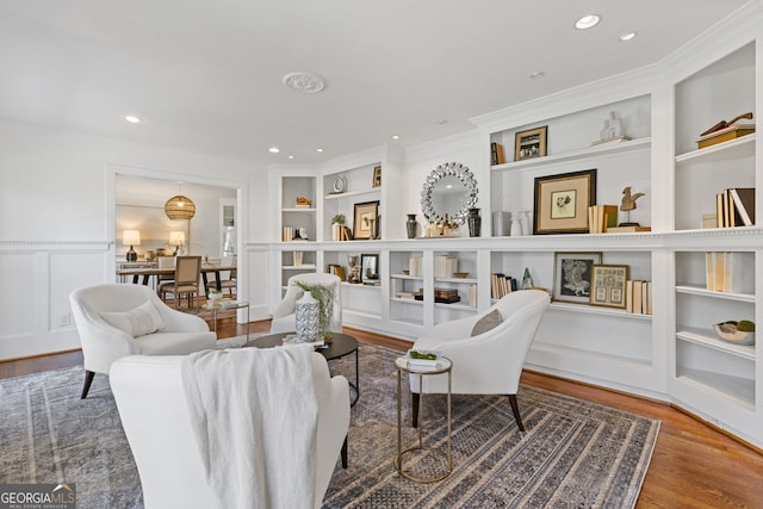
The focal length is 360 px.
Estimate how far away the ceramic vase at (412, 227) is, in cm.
456.6
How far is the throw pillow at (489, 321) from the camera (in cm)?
258.4
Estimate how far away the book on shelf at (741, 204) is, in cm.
223.6
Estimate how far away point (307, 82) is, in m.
2.920
